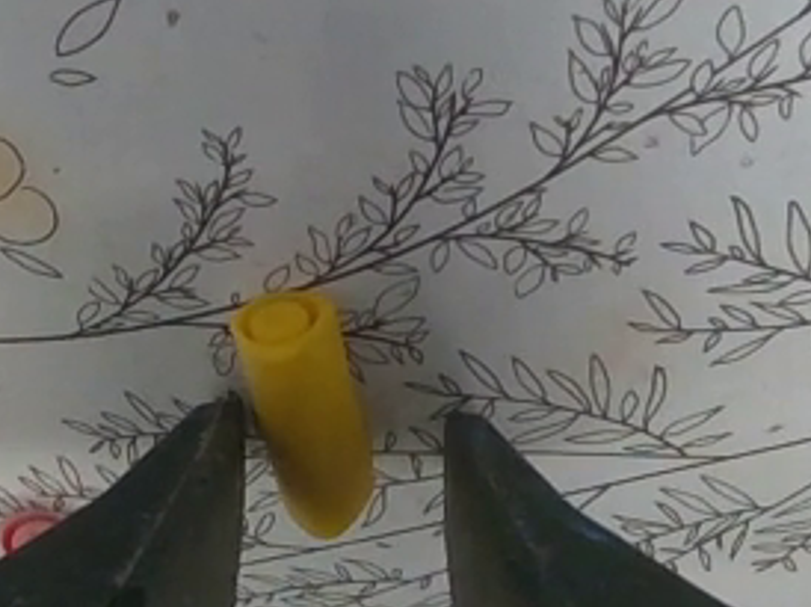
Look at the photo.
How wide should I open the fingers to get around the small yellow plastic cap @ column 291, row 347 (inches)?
0.5 in
